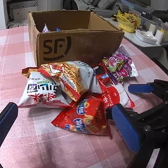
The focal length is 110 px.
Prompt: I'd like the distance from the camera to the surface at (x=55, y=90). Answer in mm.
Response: Approximately 192 millimetres

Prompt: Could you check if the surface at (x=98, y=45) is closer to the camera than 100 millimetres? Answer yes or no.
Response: No

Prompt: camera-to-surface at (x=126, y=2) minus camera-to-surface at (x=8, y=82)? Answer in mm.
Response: Approximately 1804 millimetres

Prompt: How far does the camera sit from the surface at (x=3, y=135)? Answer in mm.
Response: Approximately 72 millimetres

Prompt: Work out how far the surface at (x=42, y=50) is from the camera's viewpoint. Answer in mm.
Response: Approximately 211 millimetres

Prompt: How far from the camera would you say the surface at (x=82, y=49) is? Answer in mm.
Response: Approximately 261 millimetres

